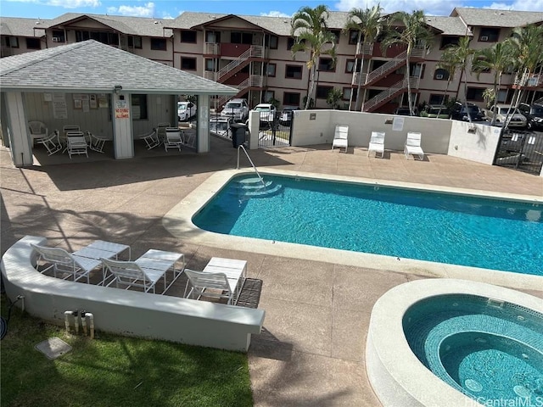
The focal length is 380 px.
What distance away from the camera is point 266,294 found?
6480 mm

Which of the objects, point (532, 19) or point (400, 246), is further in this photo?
point (532, 19)

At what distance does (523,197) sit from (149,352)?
43.6 ft

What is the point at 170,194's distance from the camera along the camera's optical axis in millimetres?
11250

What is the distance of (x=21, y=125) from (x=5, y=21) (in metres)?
41.2

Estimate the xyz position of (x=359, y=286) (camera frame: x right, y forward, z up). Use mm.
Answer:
(1604, 6914, -1511)

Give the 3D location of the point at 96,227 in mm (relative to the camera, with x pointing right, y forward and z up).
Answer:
(-4006, 8656, -553)

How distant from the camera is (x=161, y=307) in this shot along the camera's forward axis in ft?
17.0

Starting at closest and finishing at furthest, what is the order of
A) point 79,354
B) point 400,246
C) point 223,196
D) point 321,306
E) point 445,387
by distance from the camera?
1. point 445,387
2. point 79,354
3. point 321,306
4. point 400,246
5. point 223,196

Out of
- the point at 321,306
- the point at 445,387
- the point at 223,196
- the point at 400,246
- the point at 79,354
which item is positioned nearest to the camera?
the point at 445,387

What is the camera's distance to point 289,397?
14.7ft

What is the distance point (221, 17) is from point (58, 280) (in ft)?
108

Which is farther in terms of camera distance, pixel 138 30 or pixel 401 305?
pixel 138 30

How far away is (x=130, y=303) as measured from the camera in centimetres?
524

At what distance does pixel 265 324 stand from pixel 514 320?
4053 mm

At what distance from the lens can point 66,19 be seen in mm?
36250

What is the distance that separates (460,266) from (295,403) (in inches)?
206

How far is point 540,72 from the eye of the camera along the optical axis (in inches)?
1248

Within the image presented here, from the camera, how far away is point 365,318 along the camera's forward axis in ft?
19.7

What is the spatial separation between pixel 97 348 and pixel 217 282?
6.00 ft

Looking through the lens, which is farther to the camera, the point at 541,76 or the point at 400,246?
the point at 541,76

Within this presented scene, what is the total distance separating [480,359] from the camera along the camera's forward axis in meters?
5.50

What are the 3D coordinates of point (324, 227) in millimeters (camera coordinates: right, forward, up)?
(1469, 10484, -670)
